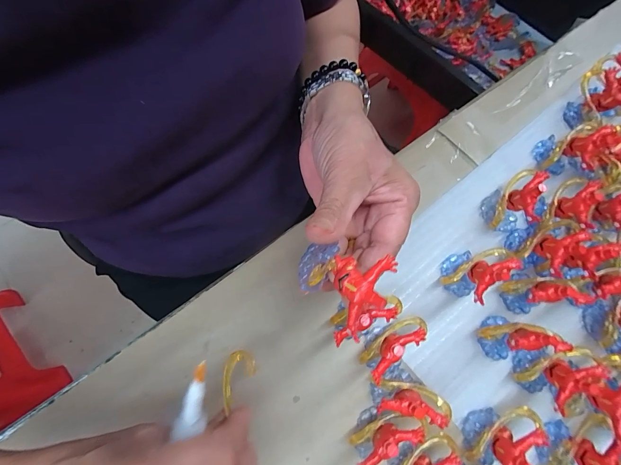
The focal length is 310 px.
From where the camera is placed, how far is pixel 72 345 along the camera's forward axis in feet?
3.061

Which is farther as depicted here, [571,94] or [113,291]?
[113,291]

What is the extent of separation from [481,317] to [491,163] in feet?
0.469

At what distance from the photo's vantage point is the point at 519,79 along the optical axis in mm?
329

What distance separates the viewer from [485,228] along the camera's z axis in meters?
0.279

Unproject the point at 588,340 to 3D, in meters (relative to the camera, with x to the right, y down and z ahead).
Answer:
(0.225, 0.088, 0.254)

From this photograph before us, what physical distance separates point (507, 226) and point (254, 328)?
0.235 metres

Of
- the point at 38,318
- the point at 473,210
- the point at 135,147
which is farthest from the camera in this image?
the point at 38,318

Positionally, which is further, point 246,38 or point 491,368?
point 491,368

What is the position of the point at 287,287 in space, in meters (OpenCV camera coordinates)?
(-0.021, 0.049, 0.279)

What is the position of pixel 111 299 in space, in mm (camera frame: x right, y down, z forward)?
(-635, 216, 1004)

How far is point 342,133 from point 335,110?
1.07 inches

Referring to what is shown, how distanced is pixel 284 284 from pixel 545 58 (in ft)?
1.177

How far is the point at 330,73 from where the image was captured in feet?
0.841

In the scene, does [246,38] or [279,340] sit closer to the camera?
[246,38]

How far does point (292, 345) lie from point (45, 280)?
1.119 meters

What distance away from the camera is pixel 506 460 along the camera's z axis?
205 mm

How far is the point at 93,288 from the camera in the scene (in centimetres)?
101.5

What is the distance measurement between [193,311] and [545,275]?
29.9 centimetres

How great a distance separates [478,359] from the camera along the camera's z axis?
0.251 m

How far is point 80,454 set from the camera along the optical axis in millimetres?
158

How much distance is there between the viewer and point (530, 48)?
23.68 inches

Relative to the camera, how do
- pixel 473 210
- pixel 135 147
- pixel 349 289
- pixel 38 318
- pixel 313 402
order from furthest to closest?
pixel 38 318, pixel 473 210, pixel 313 402, pixel 135 147, pixel 349 289
